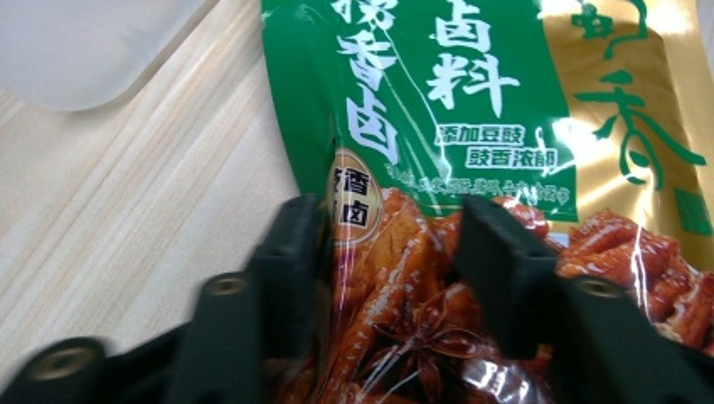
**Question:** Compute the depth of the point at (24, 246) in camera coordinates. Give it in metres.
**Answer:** 0.112 metres

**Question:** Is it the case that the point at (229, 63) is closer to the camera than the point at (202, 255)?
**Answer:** no

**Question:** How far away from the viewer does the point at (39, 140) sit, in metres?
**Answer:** 0.124 metres

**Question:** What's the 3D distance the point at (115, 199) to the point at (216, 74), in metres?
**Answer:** 0.056 metres

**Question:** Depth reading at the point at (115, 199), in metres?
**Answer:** 0.118 metres

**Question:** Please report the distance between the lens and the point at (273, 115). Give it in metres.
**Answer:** 0.130 metres

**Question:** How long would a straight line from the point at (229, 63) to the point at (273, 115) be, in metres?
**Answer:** 0.029 metres

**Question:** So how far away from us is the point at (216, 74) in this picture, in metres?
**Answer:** 0.135 metres

